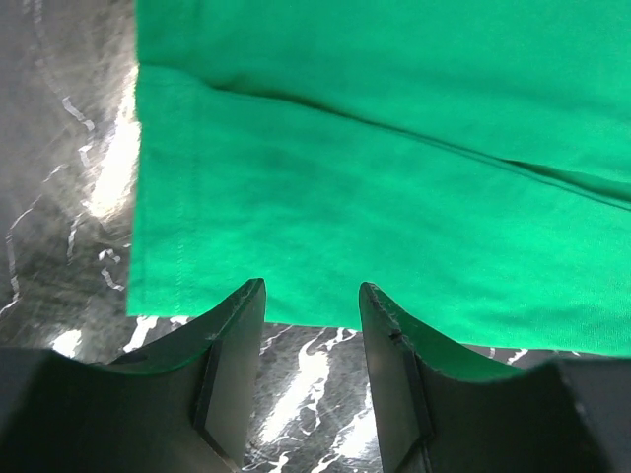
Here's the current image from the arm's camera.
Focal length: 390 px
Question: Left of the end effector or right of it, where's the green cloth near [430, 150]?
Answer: right

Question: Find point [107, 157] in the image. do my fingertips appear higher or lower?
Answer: lower

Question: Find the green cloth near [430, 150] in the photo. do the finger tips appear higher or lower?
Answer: lower

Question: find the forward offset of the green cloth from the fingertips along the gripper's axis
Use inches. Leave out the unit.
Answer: 2.3

